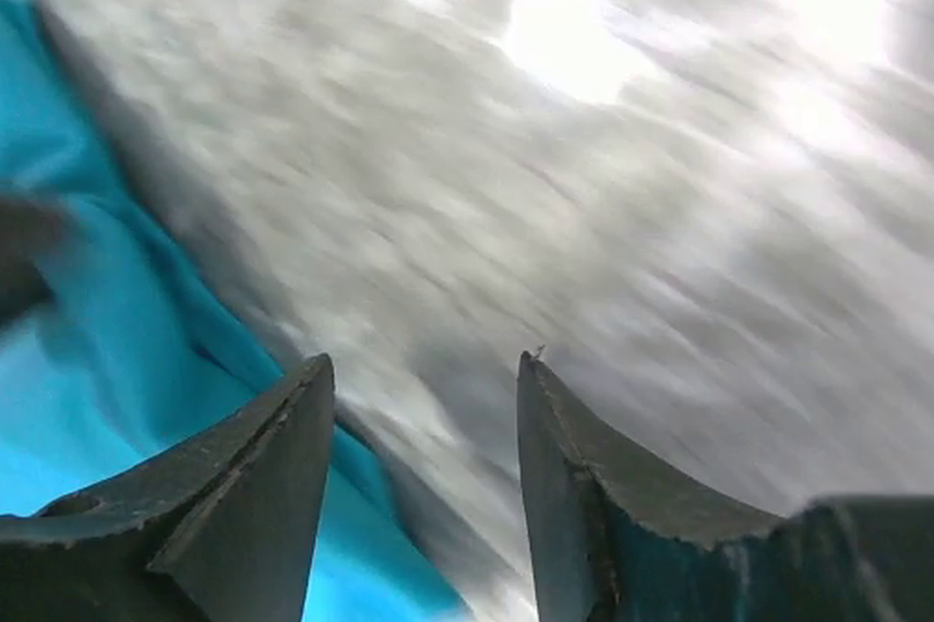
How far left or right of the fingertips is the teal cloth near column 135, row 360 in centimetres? left: 7 cm
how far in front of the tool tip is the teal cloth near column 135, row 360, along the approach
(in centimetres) ~2 cm
